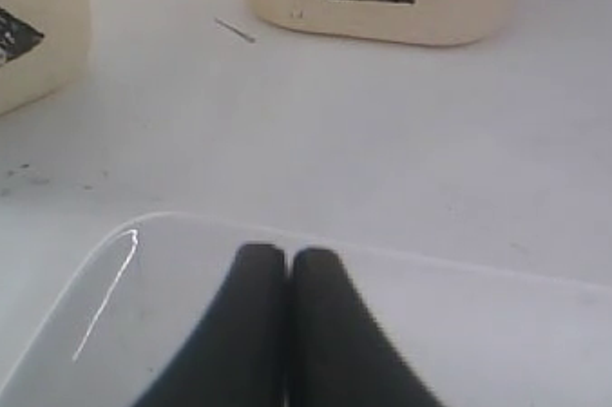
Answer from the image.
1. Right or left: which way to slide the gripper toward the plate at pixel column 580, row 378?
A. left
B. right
B
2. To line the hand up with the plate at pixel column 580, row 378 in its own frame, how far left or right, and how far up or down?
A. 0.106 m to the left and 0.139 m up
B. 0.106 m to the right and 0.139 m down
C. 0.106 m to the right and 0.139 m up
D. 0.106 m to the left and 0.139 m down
B
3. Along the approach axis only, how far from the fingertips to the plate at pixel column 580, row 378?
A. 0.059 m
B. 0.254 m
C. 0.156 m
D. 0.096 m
C
